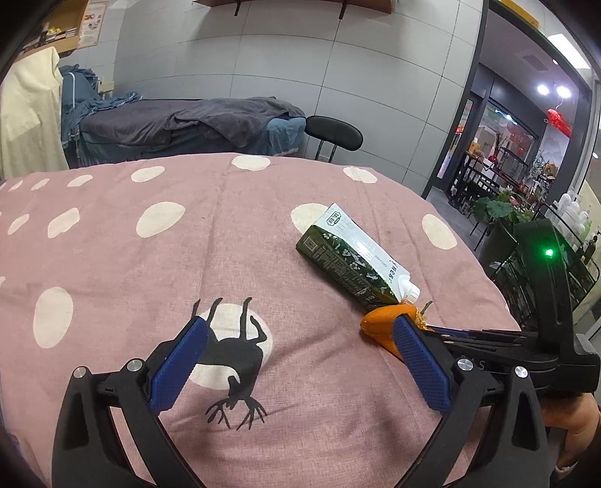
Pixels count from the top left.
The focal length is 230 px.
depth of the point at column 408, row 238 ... 30.5 cm
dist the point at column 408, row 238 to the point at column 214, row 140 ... 68.3 cm
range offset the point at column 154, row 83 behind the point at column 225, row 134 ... 62.6 cm
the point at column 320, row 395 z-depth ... 13.3 cm
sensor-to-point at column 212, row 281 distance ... 19.3 cm
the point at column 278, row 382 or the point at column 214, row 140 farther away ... The point at column 214, row 140
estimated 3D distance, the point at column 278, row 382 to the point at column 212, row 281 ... 10.5 cm
